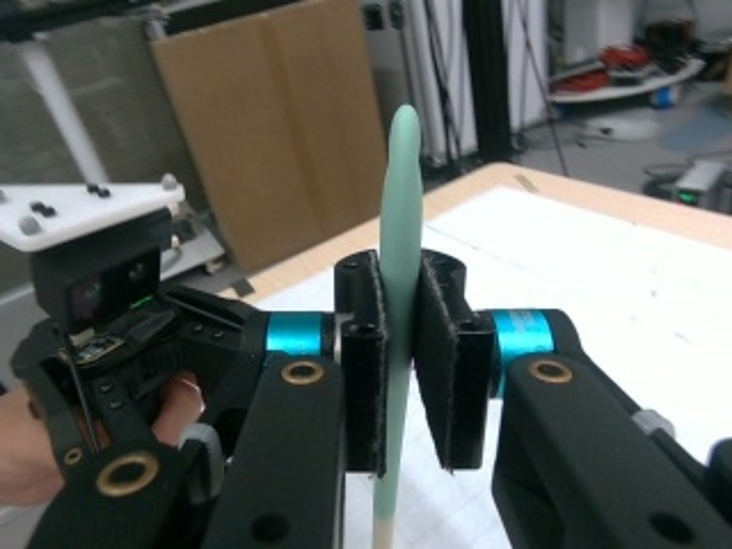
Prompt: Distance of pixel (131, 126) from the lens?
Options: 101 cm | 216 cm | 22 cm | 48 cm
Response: 216 cm

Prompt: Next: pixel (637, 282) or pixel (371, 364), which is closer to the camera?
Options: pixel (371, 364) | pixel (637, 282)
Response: pixel (371, 364)

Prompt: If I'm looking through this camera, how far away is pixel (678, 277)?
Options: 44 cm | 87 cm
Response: 44 cm

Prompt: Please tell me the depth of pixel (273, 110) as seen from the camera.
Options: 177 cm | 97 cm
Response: 177 cm

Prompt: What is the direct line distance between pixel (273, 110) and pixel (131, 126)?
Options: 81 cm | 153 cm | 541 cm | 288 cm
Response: 81 cm

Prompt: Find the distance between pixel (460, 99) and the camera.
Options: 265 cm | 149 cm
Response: 149 cm

